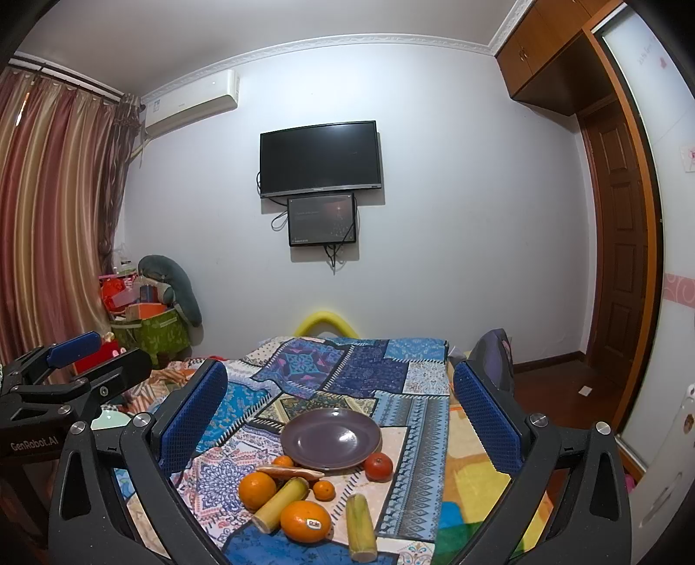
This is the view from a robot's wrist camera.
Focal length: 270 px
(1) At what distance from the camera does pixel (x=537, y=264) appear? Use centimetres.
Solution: 146.5
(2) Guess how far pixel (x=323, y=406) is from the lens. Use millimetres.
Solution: 608
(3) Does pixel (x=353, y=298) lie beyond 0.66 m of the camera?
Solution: Yes.
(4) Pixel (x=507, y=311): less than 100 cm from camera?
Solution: No.
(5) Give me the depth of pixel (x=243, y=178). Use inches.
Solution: 61.7
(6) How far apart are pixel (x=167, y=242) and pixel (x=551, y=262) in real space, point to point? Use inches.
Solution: 109.2
